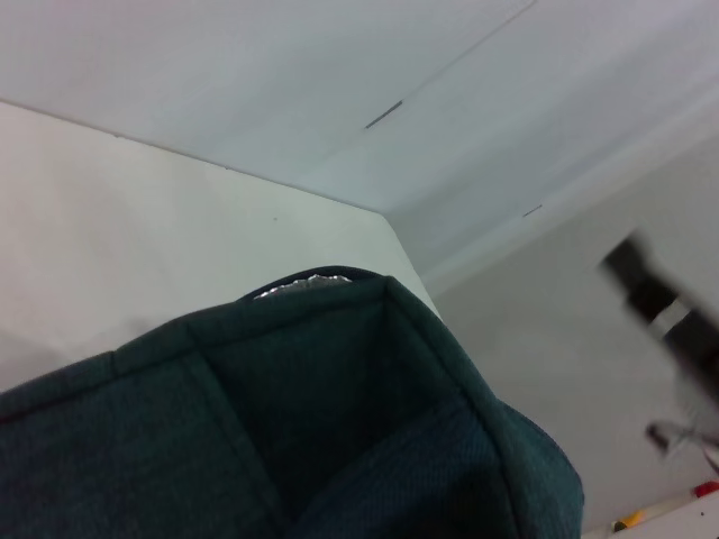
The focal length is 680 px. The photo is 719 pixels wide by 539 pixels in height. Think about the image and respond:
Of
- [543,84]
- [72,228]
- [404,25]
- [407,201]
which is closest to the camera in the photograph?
[72,228]

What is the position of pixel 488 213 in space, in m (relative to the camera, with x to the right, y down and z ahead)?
(0.215, -0.092, 1.087)

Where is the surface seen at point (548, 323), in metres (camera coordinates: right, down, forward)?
(0.396, 0.105, 1.386)

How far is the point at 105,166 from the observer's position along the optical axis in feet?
1.400

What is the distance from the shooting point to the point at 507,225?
1.197 meters

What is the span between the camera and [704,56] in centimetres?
88.2

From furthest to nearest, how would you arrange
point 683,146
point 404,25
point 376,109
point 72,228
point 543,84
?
point 683,146
point 543,84
point 376,109
point 404,25
point 72,228

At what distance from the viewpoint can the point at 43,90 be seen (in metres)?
0.383

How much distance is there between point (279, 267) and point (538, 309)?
0.947 m

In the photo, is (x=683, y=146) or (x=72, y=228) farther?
(x=683, y=146)

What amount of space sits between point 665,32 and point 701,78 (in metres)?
0.261

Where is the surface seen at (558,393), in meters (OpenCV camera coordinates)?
(0.415, 0.245, 1.383)

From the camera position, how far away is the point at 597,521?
1.379 meters

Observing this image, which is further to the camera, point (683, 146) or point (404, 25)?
point (683, 146)

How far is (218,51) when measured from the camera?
42.4 centimetres

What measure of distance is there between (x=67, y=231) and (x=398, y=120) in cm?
35.2

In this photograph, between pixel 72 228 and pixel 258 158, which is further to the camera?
pixel 258 158

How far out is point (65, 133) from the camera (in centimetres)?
41.1

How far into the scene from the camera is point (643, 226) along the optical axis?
53.07 inches

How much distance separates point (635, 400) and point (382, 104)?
3.315 ft

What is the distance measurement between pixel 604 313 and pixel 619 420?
212mm

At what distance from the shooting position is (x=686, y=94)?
3.275ft

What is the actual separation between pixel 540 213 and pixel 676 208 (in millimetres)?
307
